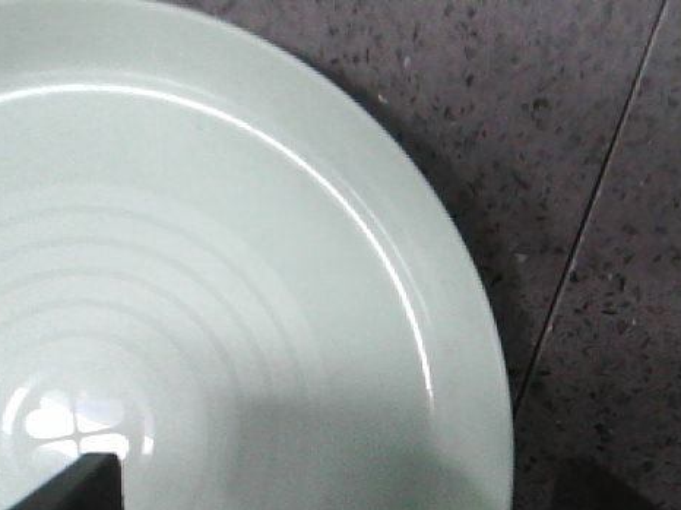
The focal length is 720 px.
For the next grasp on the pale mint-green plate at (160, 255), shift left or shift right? left
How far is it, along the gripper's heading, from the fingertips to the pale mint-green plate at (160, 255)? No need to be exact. approx. 6 cm
